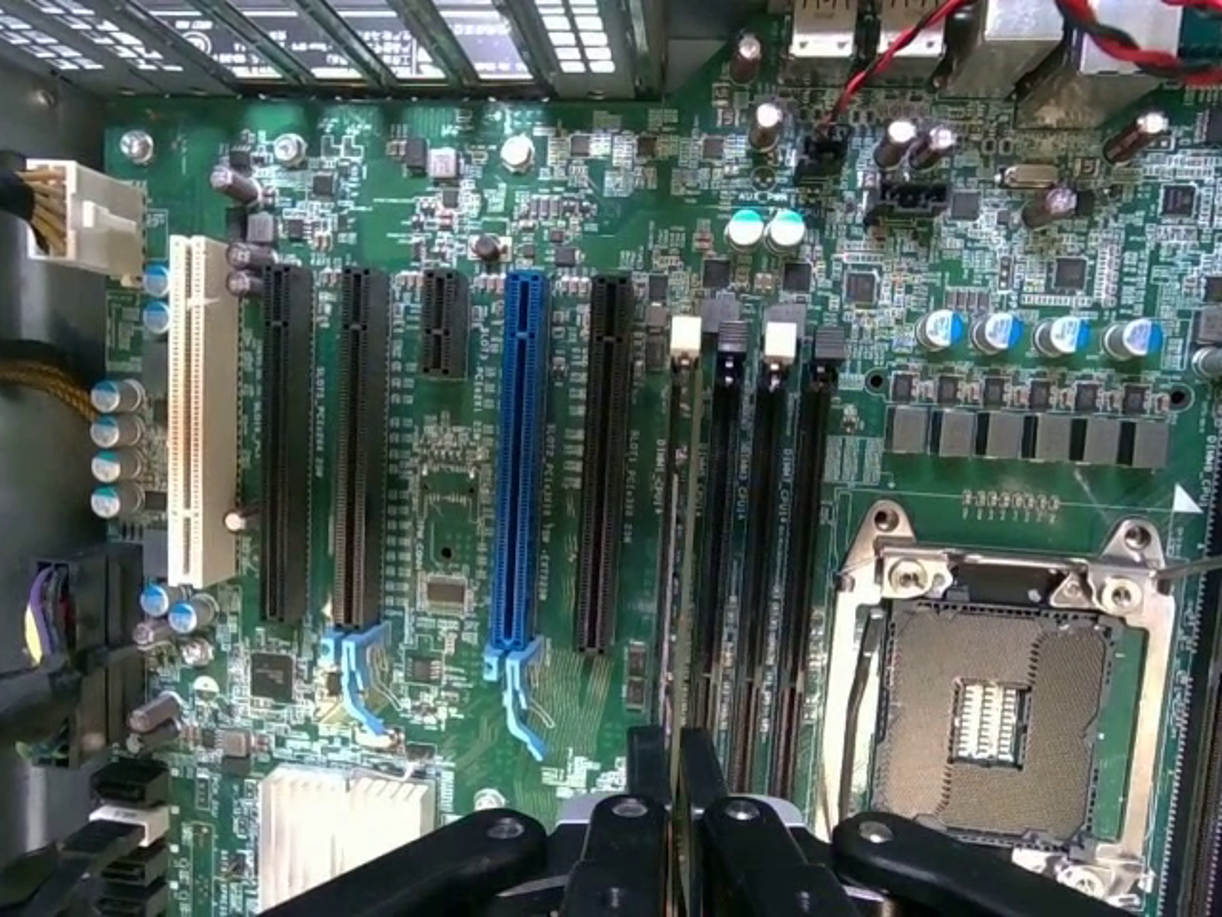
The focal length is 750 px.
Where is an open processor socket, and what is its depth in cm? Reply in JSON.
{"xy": [993, 719], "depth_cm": 17.9}
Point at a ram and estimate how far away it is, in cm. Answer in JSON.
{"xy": [682, 574], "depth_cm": 18.4}
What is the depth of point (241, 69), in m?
0.177
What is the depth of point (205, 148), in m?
0.191
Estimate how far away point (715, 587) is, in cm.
18.2
